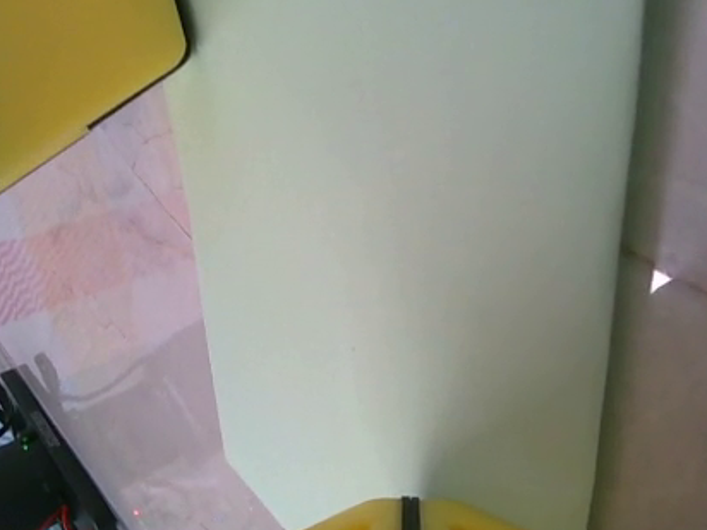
What depth does the camera see point (x=251, y=297) at (cm)?
12.5 cm.
What depth does the camera see point (x=529, y=54) at (cm)?
6.0 cm.
What depth does the camera see point (x=460, y=98) at (cm)?
6.8 cm.
What depth does the camera see point (x=265, y=218) at (cm)?
11.1 cm.
What depth does the camera see point (x=342, y=120) at (cm)?
8.6 cm.
What depth does the camera see point (x=457, y=88) at (cm)?
6.8 cm.
Depth estimate for point (x=205, y=66), please. In cm, please.
10.9 cm.
Calculate the distance from point (x=457, y=88) to point (x=460, y=98). In cm, please.
0.1 cm.
